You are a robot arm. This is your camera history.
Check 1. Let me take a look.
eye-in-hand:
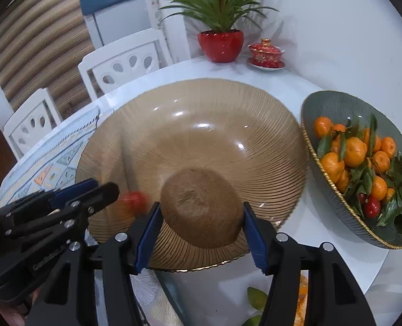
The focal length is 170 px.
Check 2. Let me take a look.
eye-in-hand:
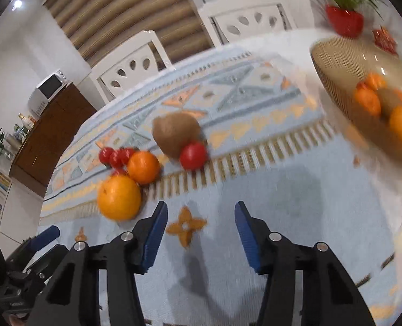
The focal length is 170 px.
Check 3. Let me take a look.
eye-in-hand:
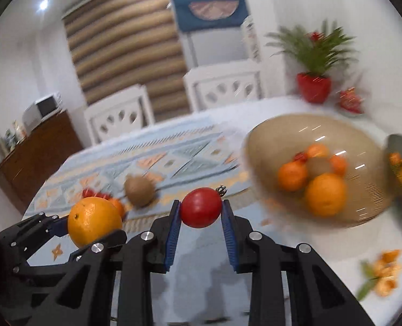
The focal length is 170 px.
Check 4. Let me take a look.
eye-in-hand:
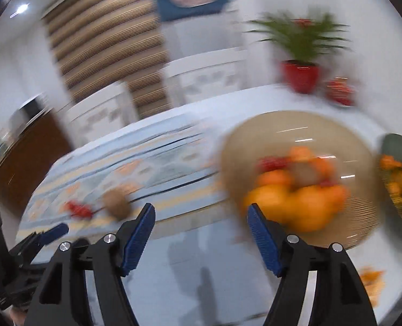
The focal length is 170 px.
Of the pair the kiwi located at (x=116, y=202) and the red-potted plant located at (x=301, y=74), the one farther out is the red-potted plant.
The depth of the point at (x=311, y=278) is 0.14 m.
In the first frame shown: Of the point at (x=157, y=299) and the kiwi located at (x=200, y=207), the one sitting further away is the point at (x=157, y=299).
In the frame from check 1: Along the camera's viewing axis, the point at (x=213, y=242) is 0.09 m out.
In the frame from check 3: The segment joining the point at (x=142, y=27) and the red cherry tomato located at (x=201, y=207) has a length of 1.96 m.
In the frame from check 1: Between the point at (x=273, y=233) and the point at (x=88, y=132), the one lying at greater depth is the point at (x=88, y=132).
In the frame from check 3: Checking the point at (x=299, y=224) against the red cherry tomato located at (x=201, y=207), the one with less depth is the red cherry tomato located at (x=201, y=207).
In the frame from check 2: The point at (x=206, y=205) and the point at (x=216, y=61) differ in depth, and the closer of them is the point at (x=206, y=205).
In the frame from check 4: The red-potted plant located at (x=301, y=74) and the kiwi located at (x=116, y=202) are 0.63 m apart.
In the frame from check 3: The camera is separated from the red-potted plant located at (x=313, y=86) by 0.45 m.
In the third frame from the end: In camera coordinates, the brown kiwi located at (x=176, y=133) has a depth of 0.18 m.
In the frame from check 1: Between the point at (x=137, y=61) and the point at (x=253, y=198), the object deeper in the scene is the point at (x=137, y=61).
